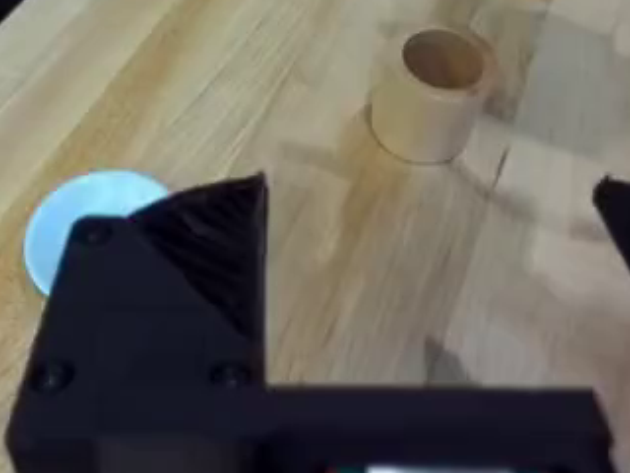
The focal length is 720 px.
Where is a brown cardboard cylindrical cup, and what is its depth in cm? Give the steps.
Pixel: (410, 99)
Edges: (406, 160), (452, 30)
Apparent size = √((452 − 406)² + (160 − 30)²) = 138 px
Actual size ≈ 7.6 cm
Depth = focal length × actual size ÷ apparent size = 720 × 7.6 ÷ 138 = 39.7 cm
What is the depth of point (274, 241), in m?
0.375
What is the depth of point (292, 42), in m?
0.461
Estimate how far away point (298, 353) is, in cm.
34.1
